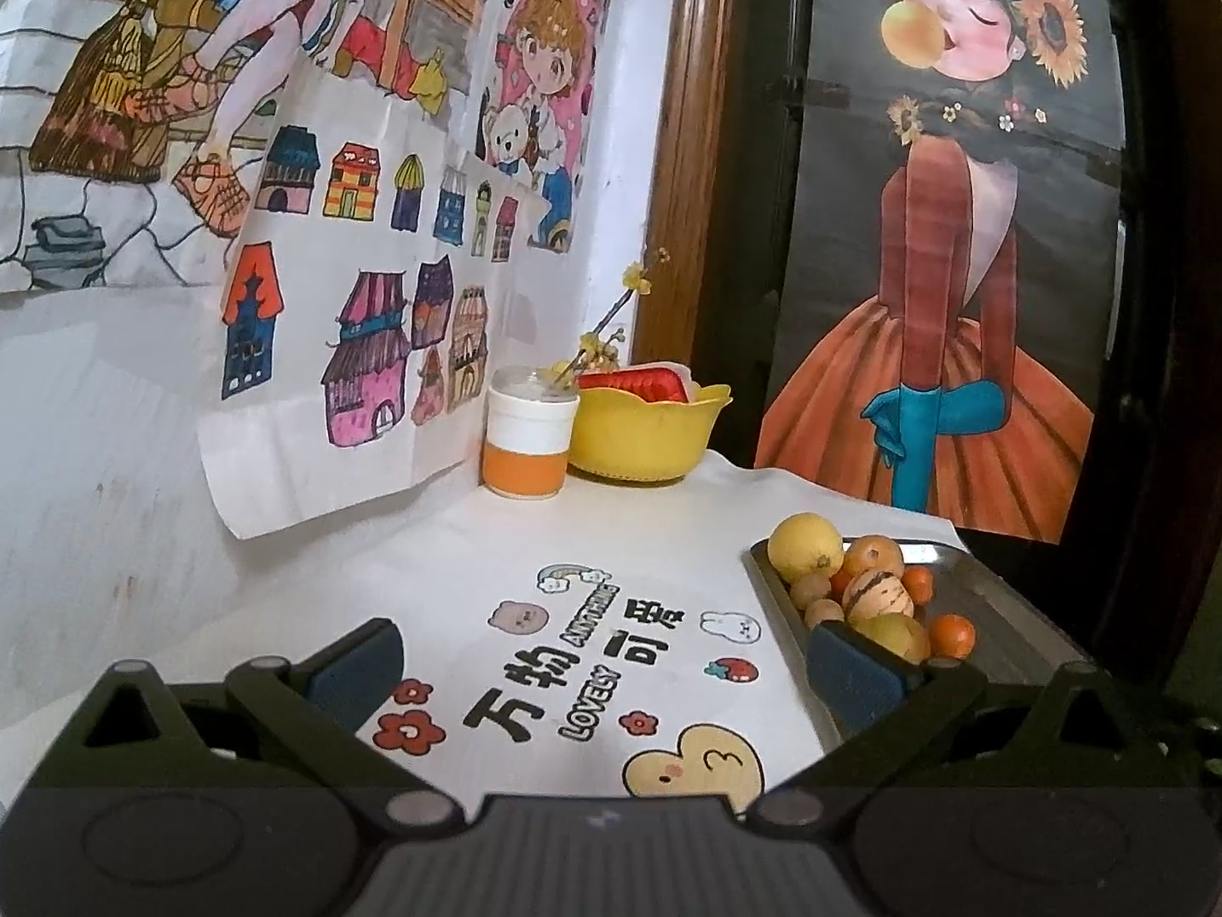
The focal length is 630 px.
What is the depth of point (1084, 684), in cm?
7.2
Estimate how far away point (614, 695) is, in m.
0.301
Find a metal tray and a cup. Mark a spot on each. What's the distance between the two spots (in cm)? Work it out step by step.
Metal tray: at (1023, 648), depth ~ 35.7 cm
Cup: at (530, 413), depth ~ 54.2 cm
Offset across the image ~ 39.4 cm
Depth offset = 54.2 - 35.7 = 18.5 cm
Distance = sqrt(offset across the image**2 + depth offset**2) = sqrt(39.4**2 + 18.5**2) = 43.5 cm
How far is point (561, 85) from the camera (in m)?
0.570
